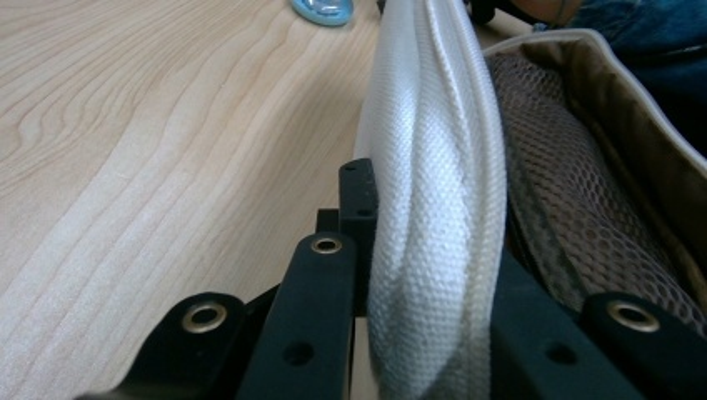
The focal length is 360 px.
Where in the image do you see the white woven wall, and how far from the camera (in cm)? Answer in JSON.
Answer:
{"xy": [434, 207], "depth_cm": 7.5}

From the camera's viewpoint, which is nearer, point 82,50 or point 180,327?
point 180,327

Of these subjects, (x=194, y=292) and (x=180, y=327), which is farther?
(x=194, y=292)

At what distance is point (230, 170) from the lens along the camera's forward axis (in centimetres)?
18.0

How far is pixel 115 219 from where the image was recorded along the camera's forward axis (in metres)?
0.147

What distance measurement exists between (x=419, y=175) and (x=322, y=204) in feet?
0.363

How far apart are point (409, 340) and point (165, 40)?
23.5 cm

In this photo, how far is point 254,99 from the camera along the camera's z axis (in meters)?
0.216

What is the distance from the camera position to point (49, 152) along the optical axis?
0.154 m

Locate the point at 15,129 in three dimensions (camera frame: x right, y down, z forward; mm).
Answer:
(-146, -31, 156)

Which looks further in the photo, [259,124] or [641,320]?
[259,124]

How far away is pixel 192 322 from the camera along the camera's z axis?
0.200ft

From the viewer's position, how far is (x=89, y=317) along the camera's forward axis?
0.406ft

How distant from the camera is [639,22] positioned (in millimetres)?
260

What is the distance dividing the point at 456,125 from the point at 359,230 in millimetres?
32

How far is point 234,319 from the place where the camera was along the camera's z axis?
0.061 metres

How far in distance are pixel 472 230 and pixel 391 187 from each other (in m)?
0.021

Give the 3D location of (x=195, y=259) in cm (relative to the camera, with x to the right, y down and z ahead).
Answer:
(-6.5, 2.4, 14.8)
